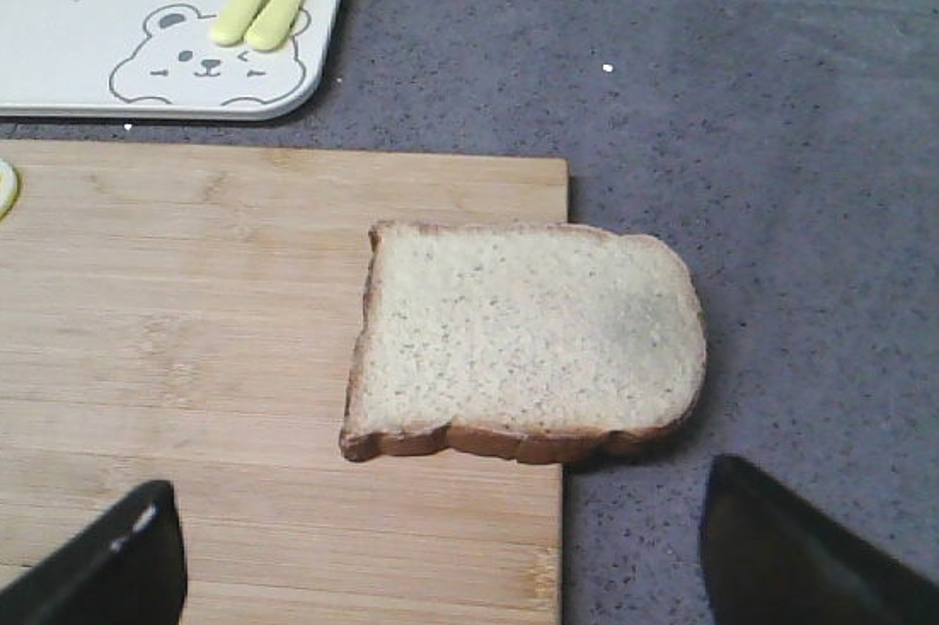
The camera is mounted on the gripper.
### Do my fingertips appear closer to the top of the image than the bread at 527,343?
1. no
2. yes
1. no

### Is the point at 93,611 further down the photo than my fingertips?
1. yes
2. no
1. yes

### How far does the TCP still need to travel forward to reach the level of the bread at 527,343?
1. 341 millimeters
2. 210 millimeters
2. 210 millimeters

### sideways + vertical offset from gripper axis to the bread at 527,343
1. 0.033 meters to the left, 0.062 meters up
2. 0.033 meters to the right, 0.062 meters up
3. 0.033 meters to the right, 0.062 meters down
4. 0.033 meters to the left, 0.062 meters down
3. 0.033 meters to the right, 0.062 meters down

